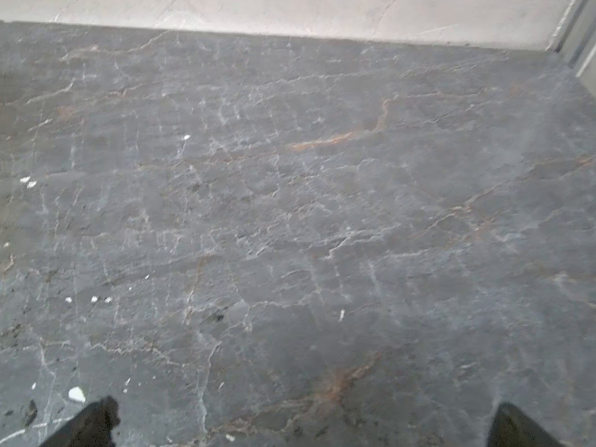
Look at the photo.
Along the gripper's pointing direction, the slab at (313, 214) lies ahead of the fingertips by 16 cm.
